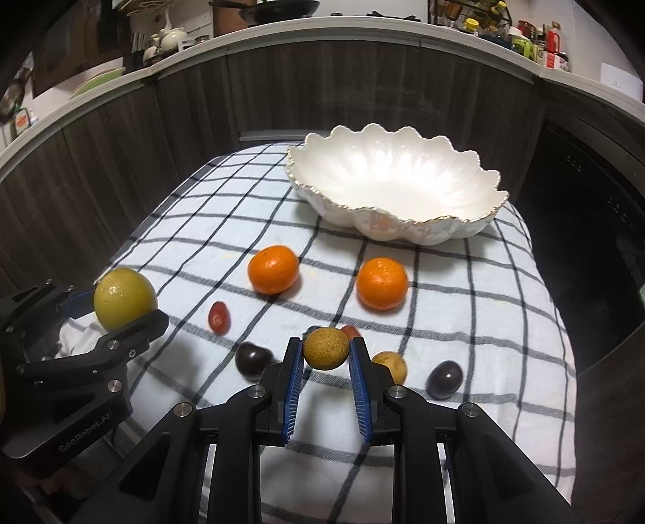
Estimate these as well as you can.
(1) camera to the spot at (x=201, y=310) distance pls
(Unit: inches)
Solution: I'd estimate 8.3 in.
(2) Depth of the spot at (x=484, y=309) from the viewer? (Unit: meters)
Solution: It's about 0.200 m away.
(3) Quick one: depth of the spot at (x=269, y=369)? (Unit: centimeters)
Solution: 9.0 cm from the camera.
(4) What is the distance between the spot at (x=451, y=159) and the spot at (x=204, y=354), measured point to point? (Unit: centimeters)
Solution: Somewhere around 41.7 cm.
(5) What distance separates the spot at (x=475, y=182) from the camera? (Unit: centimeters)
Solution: Roughly 28.9 cm from the viewpoint.
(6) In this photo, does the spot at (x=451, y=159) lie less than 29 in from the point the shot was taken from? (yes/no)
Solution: yes
